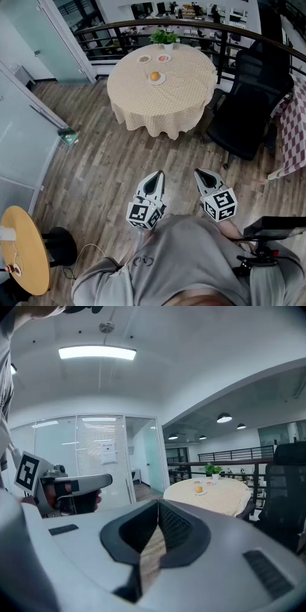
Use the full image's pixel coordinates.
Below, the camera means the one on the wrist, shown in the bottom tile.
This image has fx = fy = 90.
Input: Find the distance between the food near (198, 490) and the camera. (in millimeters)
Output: 908
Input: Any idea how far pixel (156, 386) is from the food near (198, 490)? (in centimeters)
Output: 333.3
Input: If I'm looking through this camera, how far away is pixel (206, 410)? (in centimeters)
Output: 401.4
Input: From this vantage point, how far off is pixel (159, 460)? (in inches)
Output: 101.9
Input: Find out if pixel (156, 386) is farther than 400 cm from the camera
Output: No.
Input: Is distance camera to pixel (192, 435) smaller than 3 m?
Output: No.
